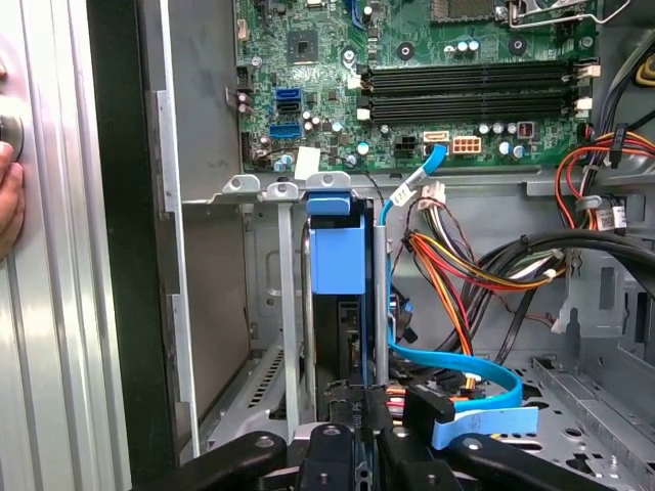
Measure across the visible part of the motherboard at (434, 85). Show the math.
Actual size ≈ 23.2 cm
Opposite edges: (237, 85), (591, 85)
Size in pixels = 591 − 237 = 354 px
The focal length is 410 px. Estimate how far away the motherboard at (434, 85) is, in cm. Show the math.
Distance = focal length × actual size / size in pixels = 410 × 23.2 / 354 = 26.9 cm
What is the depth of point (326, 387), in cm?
17.2
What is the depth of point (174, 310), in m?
0.158
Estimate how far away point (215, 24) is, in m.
0.257
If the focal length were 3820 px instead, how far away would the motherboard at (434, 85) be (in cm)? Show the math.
Distance = focal length × actual size / size in pixels = 3820 × 23.2 / 354 = 250.4 cm
